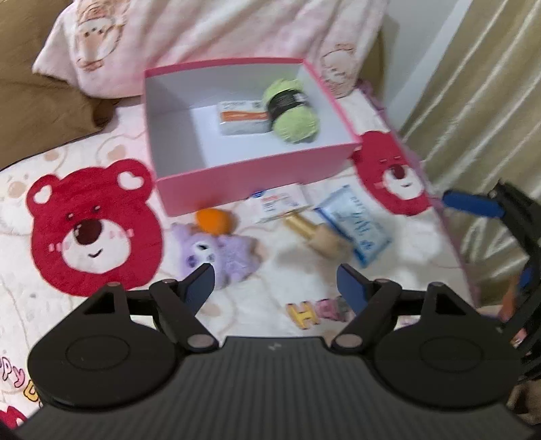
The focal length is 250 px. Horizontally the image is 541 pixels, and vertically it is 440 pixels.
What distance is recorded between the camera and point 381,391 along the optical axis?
0.04m

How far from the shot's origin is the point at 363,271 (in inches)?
14.76

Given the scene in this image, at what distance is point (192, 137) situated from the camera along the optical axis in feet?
1.31

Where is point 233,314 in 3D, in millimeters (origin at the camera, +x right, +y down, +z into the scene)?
(-52, 133, 304)

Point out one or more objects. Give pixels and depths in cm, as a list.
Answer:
- pink box [257, 169]: 30.8 cm

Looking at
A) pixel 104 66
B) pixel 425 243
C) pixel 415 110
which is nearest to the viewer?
pixel 104 66

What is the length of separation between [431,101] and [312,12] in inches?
20.40

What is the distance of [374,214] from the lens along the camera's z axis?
429 millimetres

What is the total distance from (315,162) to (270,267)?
162 mm

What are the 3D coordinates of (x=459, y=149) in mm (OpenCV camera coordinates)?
(609, -203, 641)

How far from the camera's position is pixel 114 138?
1.180ft

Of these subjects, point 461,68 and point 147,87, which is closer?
point 147,87

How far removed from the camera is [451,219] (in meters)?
0.72

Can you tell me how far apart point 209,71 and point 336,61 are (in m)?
0.27

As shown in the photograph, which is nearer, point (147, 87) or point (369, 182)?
point (147, 87)

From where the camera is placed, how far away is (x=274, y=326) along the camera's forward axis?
309 millimetres

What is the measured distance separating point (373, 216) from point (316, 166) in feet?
0.49

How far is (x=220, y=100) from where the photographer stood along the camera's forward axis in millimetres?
429
